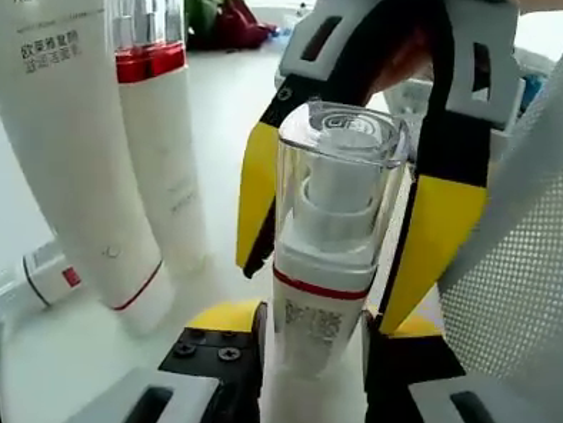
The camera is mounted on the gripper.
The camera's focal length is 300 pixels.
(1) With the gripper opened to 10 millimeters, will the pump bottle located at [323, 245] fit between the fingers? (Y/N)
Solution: N
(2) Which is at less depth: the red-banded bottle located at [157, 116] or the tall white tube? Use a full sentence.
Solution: Of the tall white tube and the red-banded bottle located at [157, 116], the one nearer the lens is the tall white tube.
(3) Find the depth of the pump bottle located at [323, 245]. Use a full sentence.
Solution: The z-distance from the camera to the pump bottle located at [323, 245] is 69 millimeters.
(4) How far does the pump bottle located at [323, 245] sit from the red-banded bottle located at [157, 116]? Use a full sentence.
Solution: The actual distance between the red-banded bottle located at [157, 116] and the pump bottle located at [323, 245] is close to 91 millimeters.
